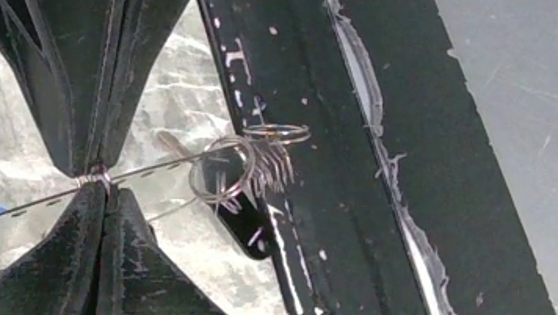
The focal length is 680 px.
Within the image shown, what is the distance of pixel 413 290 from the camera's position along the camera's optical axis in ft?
1.145

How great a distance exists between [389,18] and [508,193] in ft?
0.346

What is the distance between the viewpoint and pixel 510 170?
0.365 m

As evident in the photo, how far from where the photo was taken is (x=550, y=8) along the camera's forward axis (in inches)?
15.14

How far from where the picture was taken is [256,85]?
14.08 inches

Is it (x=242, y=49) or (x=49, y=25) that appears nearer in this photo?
(x=49, y=25)

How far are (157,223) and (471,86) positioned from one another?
174 millimetres

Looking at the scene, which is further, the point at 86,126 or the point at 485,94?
the point at 485,94

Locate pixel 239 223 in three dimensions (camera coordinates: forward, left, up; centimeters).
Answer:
(34.3, 2.1, -3.2)

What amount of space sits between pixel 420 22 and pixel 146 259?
0.990 feet

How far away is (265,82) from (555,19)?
6.08 inches

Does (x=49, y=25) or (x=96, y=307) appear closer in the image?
(x=96, y=307)

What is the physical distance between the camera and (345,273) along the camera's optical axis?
0.347 metres

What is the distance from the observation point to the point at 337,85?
14.26 inches

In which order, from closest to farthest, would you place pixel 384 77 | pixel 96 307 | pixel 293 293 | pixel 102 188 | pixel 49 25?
pixel 96 307 < pixel 49 25 < pixel 102 188 < pixel 293 293 < pixel 384 77

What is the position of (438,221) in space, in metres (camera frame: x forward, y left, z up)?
(0.354, -0.075, -0.031)

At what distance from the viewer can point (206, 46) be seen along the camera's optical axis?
358mm

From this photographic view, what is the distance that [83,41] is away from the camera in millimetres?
112

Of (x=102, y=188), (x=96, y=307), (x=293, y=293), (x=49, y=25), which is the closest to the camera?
(x=96, y=307)

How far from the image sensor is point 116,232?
0.356ft

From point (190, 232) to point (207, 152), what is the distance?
0.135 ft

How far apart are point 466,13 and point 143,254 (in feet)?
1.030

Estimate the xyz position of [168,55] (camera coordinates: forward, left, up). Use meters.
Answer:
(0.354, 0.059, 0.054)
